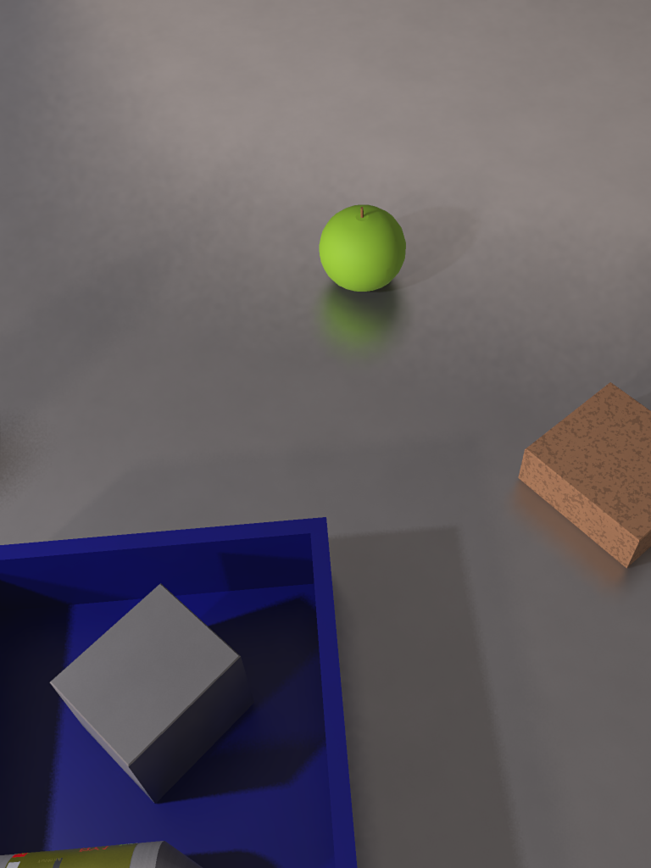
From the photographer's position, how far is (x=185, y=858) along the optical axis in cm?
50.9

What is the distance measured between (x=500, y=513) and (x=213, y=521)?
0.725ft

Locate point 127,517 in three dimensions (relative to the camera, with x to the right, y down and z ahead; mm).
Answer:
(-154, 65, 702)

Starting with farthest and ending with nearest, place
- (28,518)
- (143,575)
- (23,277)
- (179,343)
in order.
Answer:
(23,277)
(179,343)
(28,518)
(143,575)

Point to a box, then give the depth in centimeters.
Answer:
(157, 691), 53.2 centimeters

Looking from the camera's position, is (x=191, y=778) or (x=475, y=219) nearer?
(x=191, y=778)

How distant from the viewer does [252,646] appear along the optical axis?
63.1cm

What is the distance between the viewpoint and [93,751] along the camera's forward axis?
1.940 feet

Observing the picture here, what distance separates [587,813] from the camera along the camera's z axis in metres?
0.56

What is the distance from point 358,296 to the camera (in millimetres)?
837

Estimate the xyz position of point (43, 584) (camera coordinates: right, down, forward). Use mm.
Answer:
(-197, 105, 629)

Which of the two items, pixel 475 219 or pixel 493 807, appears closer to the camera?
pixel 493 807

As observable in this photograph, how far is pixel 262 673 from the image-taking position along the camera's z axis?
2.029ft

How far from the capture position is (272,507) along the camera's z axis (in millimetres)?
702

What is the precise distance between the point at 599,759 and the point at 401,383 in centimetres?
33.6

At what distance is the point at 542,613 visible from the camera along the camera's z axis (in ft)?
2.10

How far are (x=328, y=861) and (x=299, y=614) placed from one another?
164 millimetres

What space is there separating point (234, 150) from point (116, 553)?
1.776 ft
